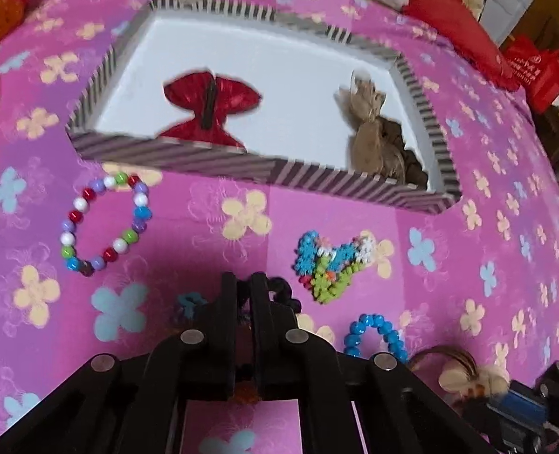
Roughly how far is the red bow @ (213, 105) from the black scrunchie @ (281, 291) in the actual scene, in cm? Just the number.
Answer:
14.8
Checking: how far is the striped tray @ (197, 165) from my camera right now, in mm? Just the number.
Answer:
188
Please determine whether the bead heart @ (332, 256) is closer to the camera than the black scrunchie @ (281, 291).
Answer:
No.
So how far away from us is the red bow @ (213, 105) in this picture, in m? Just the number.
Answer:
0.206
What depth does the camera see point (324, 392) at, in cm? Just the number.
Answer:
5.9
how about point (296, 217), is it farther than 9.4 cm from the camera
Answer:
Yes.
